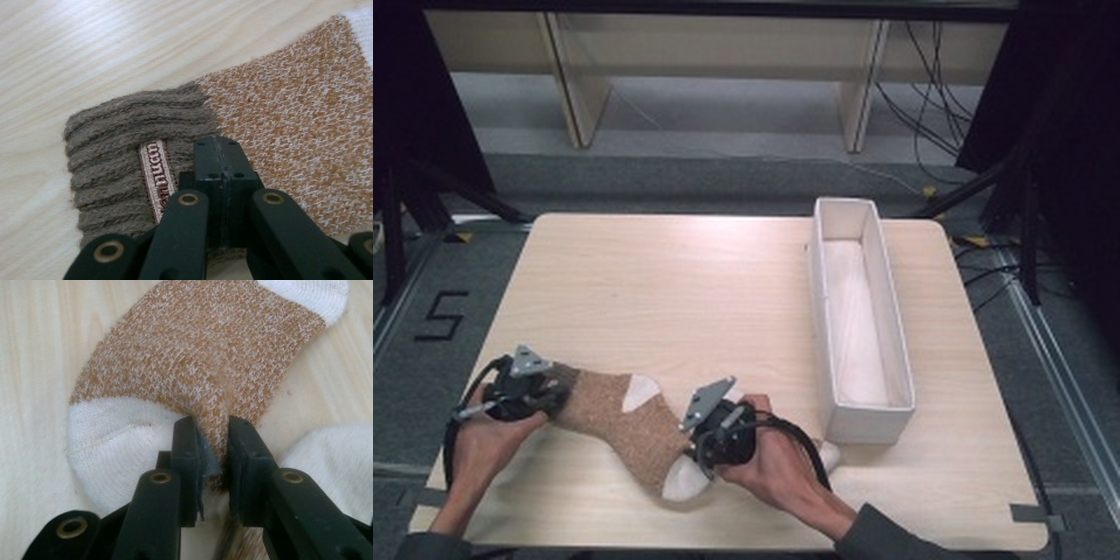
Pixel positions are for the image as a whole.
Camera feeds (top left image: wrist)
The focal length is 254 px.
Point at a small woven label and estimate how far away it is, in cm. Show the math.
Position in the image: (159, 175)
Edges: (146, 183), (173, 177)
Span in the image = √((173 − 146)² + (183 − 177)²) = 28 px
True span ≈ 1.1 cm
Depth = focal length × true span ÷ span in the image = 254 × 1.1 ÷ 28 = 10.0 cm
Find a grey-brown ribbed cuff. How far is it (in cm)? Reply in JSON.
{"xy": [117, 158], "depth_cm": 10.4}
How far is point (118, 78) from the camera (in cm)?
14.4
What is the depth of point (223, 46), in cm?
14.7
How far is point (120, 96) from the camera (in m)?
0.139
